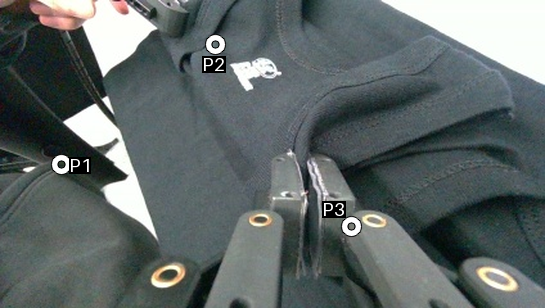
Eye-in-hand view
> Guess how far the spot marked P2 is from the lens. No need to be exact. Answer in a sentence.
Seen from the camera, the spot marked P2 lies at a depth of 190 millimetres.
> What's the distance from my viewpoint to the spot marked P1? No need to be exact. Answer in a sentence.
The depth of the spot marked P1 is 301 millimetres.
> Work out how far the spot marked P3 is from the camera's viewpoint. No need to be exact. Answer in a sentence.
The spot marked P3 lies at roughly 69 millimetres from the camera.
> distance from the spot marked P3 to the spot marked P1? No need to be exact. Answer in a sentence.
The vector from the spot marked P3 to the spot marked P1 has a length of 341 millimetres.
